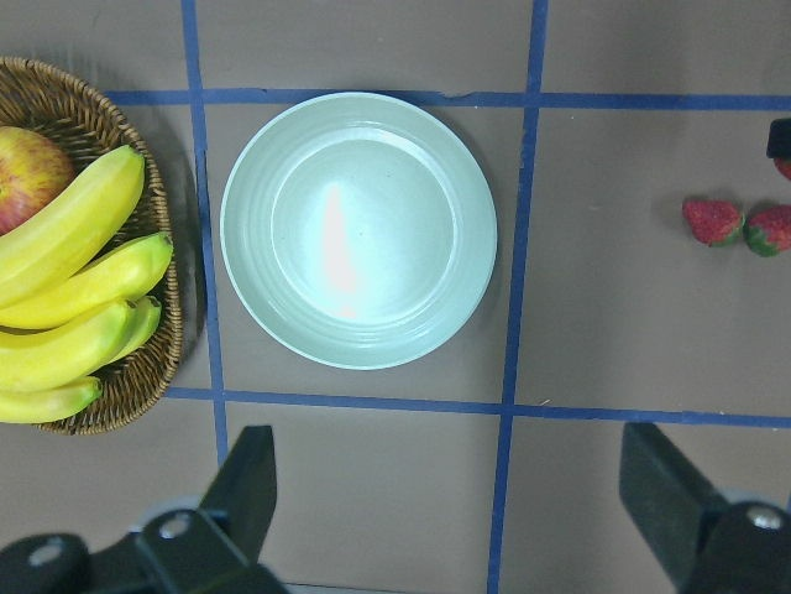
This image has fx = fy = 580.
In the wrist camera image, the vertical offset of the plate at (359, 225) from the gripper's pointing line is 1.3 inches up.
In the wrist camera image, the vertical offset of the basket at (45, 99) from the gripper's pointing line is 4.8 inches up.
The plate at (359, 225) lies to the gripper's left.
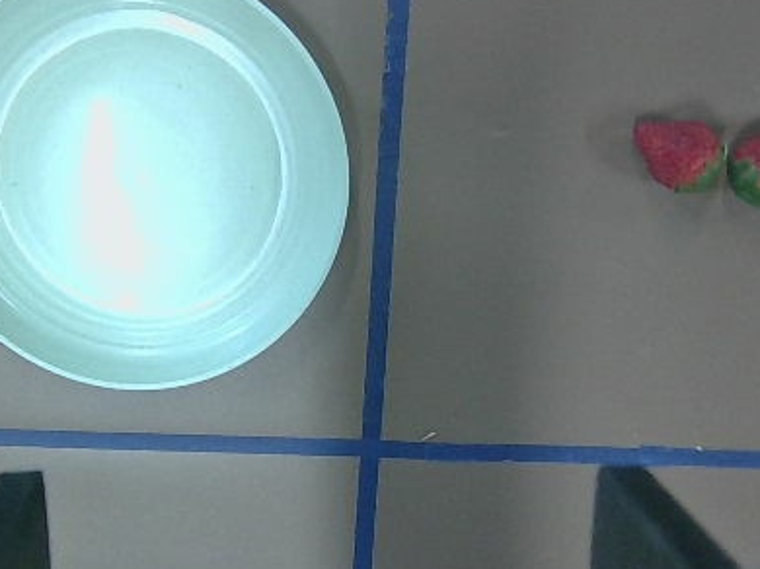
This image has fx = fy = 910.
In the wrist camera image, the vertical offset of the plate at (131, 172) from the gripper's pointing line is 1.0 inches up.
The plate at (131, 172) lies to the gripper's left.
